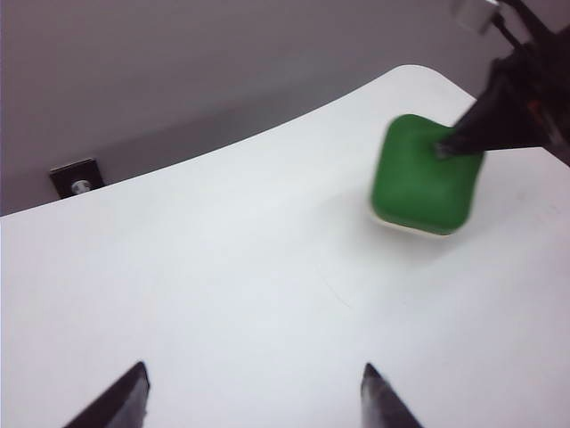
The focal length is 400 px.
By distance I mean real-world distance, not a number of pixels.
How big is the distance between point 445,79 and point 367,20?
14.74 inches

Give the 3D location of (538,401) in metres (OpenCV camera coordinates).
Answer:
(0.202, 0.154, 0.333)

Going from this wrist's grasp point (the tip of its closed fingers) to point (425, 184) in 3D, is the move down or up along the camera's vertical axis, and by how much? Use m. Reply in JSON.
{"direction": "up", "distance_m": 0.065}

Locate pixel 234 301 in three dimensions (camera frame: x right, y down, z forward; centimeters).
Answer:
(-5.1, 7.7, 35.9)

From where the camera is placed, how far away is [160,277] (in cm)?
36.5

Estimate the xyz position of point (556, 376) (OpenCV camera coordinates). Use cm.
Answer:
(22.7, 13.9, 34.8)

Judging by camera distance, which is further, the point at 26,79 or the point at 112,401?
the point at 26,79

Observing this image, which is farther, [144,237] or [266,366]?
[144,237]

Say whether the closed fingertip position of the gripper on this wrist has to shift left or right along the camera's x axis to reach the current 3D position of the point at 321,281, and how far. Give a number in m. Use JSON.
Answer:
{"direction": "right", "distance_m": 0.037}

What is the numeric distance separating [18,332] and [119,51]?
1.696 ft

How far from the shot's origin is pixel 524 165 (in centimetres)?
51.7

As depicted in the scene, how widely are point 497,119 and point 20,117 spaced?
2.329 feet

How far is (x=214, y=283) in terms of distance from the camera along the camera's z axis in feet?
1.204

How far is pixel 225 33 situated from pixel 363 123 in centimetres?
38.8

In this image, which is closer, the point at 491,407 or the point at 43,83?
the point at 491,407

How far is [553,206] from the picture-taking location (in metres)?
0.477

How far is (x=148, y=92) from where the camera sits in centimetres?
76.4

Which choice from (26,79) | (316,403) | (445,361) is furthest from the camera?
(26,79)

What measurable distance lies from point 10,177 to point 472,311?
78.9cm

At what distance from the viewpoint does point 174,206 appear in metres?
0.416

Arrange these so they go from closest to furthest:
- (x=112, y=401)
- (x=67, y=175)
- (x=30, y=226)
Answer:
(x=112, y=401), (x=30, y=226), (x=67, y=175)

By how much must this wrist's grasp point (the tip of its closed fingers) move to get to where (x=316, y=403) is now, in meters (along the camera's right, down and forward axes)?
(0.028, 0.107, 0.218)

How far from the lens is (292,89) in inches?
37.67

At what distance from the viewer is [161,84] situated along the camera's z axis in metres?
0.766

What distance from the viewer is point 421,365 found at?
1.120 feet

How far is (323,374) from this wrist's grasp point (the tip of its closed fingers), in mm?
252

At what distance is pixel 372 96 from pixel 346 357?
1.226 feet
